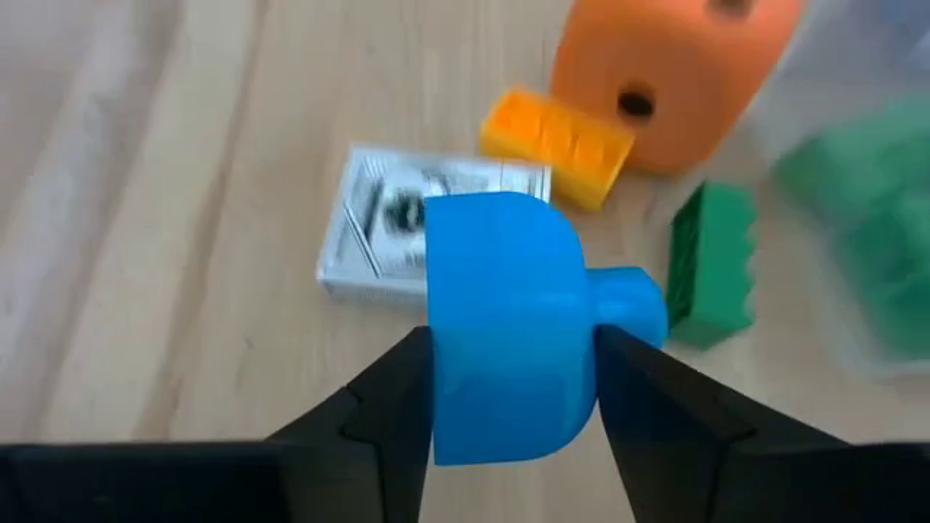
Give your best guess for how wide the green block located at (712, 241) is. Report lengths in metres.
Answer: roughly 0.031 m
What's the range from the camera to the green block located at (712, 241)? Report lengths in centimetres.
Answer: It's 18.2 cm away.
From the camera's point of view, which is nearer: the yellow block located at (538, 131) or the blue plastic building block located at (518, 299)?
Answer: I'd say the blue plastic building block.
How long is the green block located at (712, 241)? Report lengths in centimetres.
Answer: Around 6.7 cm, longest side.
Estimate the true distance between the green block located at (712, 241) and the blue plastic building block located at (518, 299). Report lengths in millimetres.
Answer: roughly 117 mm
